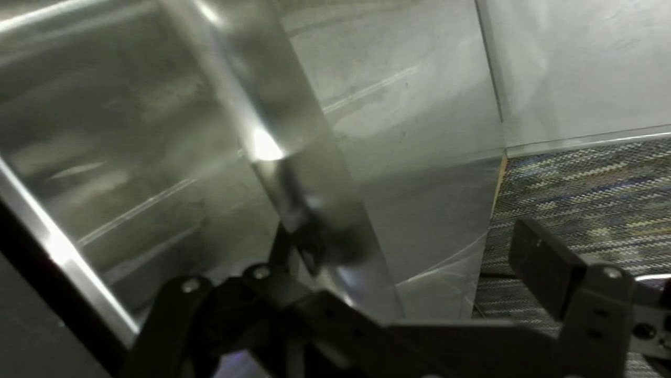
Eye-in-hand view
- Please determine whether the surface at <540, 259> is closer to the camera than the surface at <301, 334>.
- no
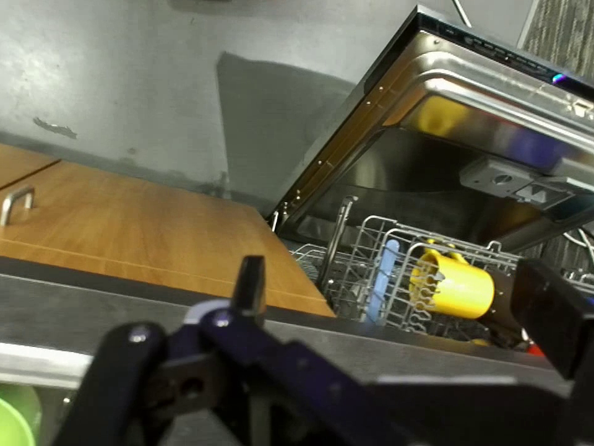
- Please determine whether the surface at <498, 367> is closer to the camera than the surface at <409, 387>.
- no
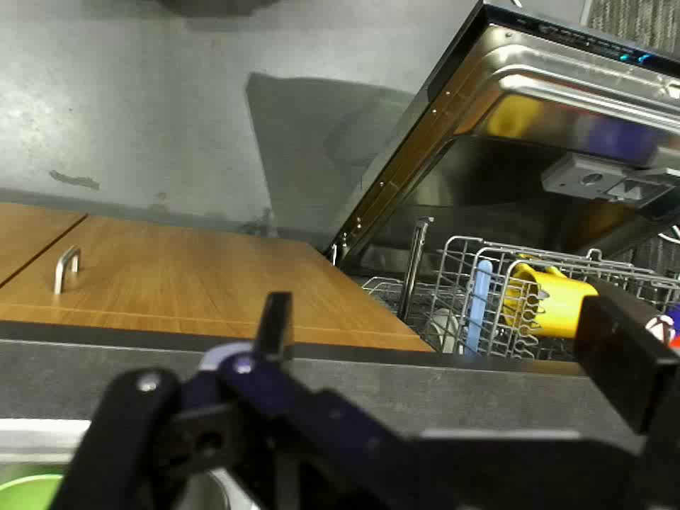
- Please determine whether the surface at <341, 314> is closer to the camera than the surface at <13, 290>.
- no
